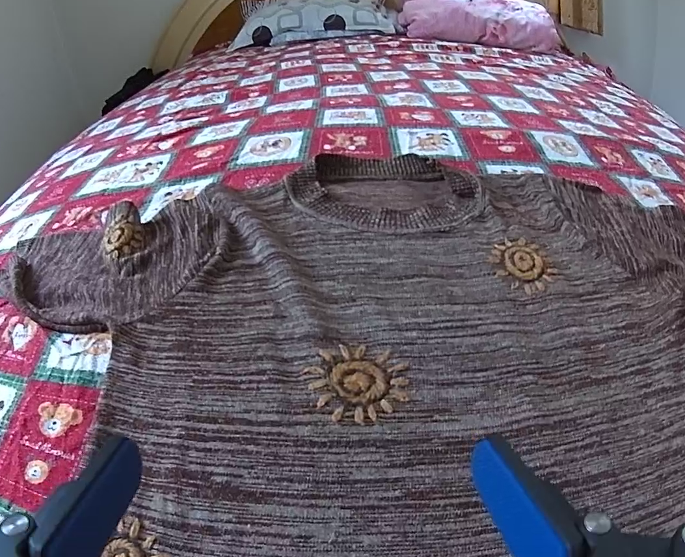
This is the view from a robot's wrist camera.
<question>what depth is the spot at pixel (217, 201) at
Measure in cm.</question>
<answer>35.3 cm</answer>
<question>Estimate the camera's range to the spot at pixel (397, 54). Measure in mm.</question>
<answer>926 mm</answer>
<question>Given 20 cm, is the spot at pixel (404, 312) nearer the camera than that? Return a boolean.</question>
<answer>false</answer>
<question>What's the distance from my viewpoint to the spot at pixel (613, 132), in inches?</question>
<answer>21.1 in</answer>
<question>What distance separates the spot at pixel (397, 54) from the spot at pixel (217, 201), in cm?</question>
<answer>81.7 cm</answer>
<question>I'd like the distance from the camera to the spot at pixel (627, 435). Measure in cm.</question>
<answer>16.5 cm</answer>
